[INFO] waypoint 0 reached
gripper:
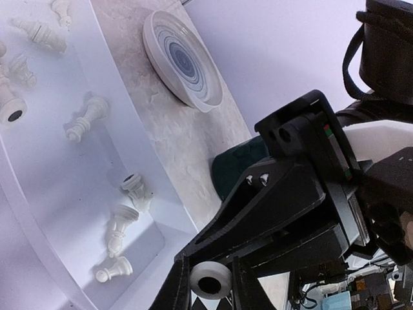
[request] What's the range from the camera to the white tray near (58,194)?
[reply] 12.3 centimetres.
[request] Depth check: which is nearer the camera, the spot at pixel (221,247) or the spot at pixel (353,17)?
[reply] The spot at pixel (221,247).
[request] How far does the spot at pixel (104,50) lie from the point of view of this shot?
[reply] 15.8 centimetres.
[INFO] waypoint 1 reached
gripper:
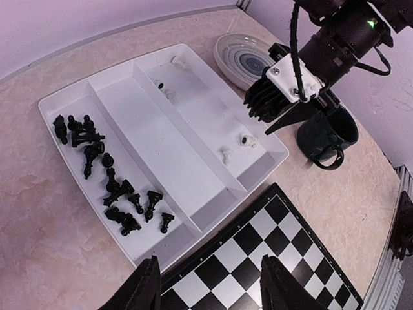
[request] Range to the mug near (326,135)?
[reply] 33.4 centimetres.
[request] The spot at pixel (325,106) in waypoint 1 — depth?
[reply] 22.0 centimetres.
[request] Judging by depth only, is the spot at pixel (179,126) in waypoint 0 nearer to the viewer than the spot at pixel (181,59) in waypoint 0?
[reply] Yes.
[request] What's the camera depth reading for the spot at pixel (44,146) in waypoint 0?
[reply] 12.3 centimetres.
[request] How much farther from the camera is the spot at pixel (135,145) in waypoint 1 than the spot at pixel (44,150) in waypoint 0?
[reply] 17.4 centimetres.
